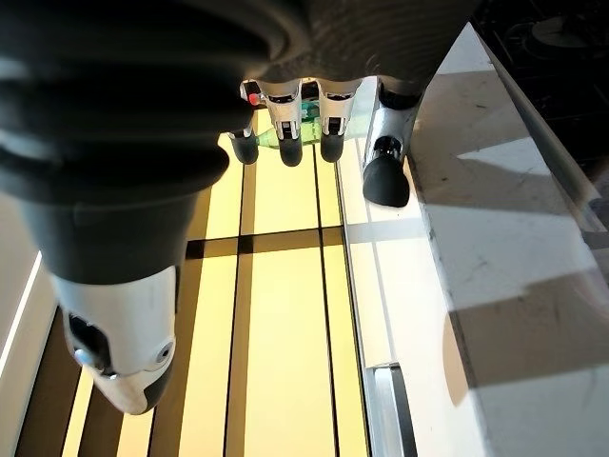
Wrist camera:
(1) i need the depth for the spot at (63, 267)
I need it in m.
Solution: 0.049
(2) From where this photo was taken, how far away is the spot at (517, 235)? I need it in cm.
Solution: 10.6
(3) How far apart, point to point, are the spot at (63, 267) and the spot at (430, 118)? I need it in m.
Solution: 0.141
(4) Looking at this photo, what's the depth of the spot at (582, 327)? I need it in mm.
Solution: 78
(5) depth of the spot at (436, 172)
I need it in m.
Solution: 0.120
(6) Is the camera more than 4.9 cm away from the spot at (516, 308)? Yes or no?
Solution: yes
